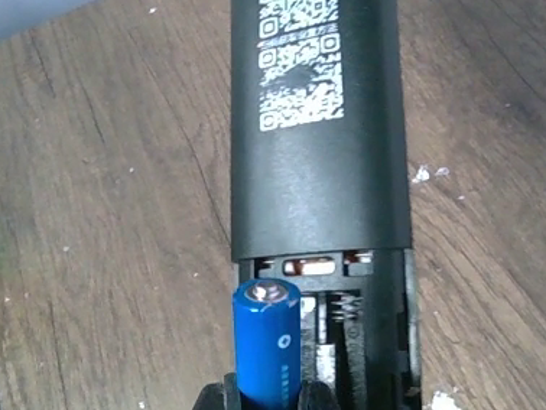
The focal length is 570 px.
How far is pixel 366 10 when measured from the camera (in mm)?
116

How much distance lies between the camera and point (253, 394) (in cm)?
8.5

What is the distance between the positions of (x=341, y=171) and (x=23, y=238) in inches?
15.56

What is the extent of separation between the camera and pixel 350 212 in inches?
4.14

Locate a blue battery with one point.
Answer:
[267, 373]

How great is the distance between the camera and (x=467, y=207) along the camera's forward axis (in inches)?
15.09

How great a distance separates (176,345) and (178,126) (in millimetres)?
188

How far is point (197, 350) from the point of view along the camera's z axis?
368 mm

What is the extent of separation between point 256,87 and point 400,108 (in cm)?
3.1

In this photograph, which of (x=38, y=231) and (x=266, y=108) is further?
(x=38, y=231)

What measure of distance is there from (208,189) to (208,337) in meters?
0.12

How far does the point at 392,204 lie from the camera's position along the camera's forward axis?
0.348ft

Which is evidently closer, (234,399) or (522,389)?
(234,399)

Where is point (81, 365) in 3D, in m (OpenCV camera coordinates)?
(-0.128, 0.108, 0.378)

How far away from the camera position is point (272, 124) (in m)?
0.12

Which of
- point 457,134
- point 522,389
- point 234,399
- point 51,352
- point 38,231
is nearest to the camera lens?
point 234,399

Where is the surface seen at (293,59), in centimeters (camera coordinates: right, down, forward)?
(0.4, -3.0, 11.8)

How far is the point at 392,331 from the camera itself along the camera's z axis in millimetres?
101
